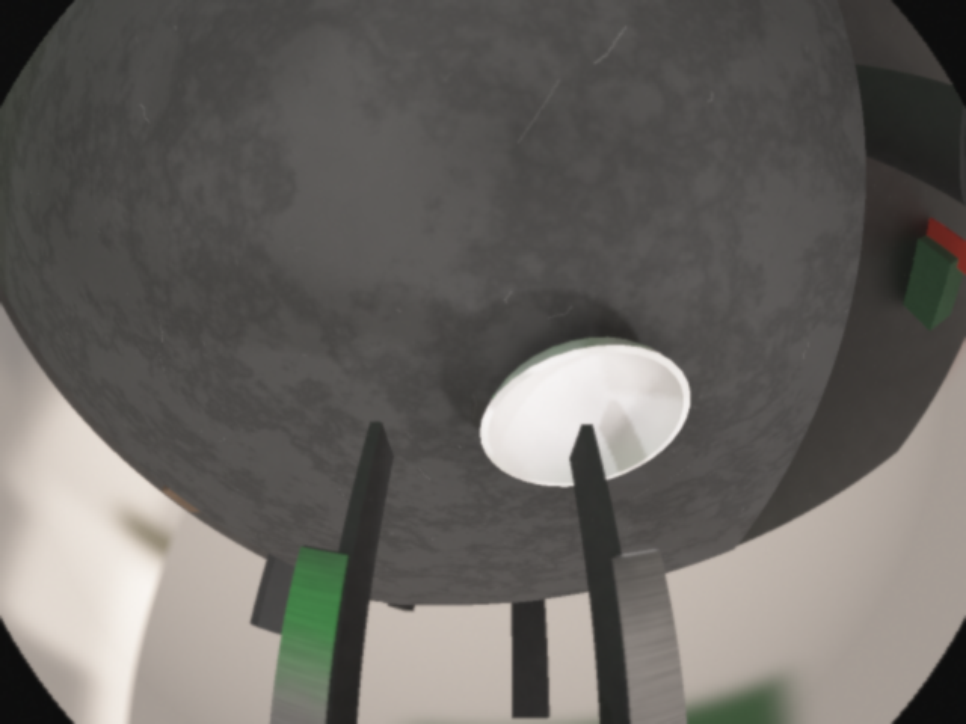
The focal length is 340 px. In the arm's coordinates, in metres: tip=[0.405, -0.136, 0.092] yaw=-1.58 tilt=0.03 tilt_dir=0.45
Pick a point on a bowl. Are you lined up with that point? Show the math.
Bowl: pixel (584, 394)
Spot straight below the gripper: (483, 357)
Gap right in the image ~ 0.049 m
Gap up in the image ~ -0.018 m
Image right, in the arm's axes = (cos(yaw), sin(yaw)) = (cos(-1.58), sin(-1.58)) = (-0.009, -1.000)
Image up, in the arm's axes = (-sin(yaw), cos(yaw)) = (1.000, -0.009)
Move = gap right * image right + gap up * image up = 0.049 * (-0.009, -1.000) + (-0.018) * (1.000, -0.009) = (-0.018, -0.049) m
Goal = tip + move = (0.405, -0.136) + (-0.018, -0.049) = (0.387, -0.185) m
Distance to move = sqrt((-0.018)**2 + (-0.049)**2) = 0.052 m
Lined up (within 0.02 m)? 0.052 >= 0.02, so no
